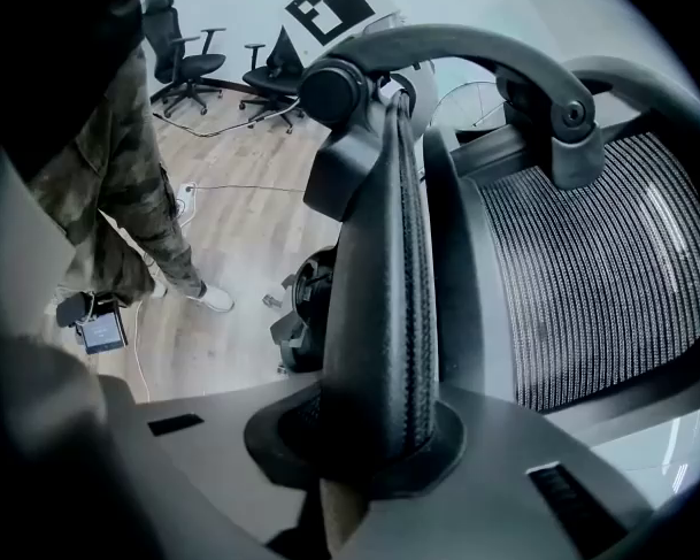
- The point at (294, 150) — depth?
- Roughly 130.2 centimeters from the viewpoint.
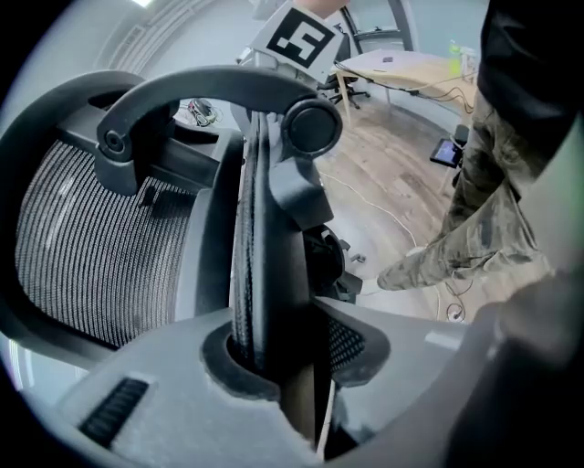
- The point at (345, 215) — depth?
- Roughly 109.5 centimeters from the viewpoint.
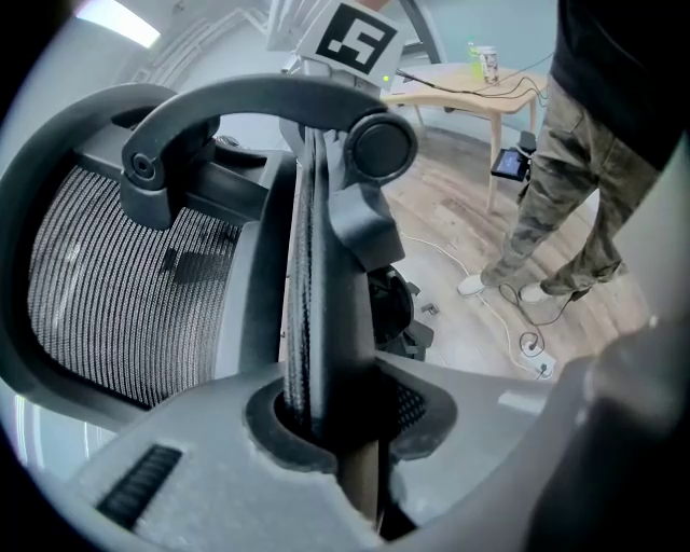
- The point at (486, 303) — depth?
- Roughly 74.2 centimeters from the viewpoint.
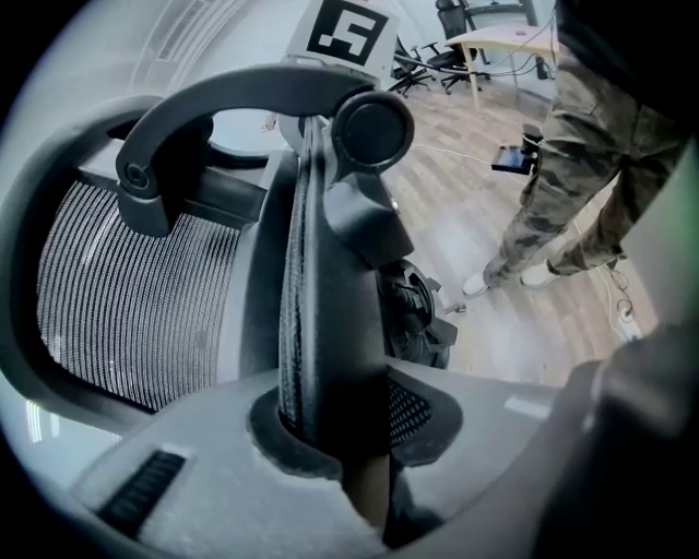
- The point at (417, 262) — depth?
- Roughly 105.7 centimeters from the viewpoint.
